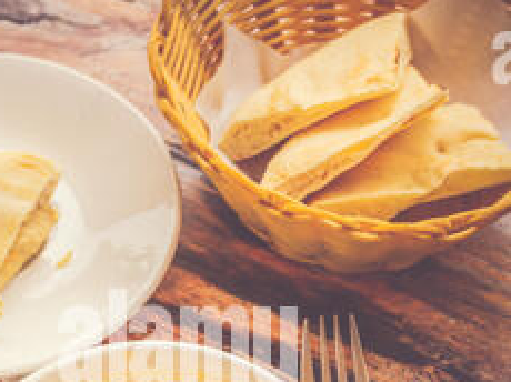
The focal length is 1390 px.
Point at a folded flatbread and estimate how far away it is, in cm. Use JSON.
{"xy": [321, 85], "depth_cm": 57.4}
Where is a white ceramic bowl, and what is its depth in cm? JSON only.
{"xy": [149, 367], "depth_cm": 48.6}
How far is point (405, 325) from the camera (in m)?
0.572
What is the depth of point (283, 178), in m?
0.551
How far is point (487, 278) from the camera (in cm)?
58.5
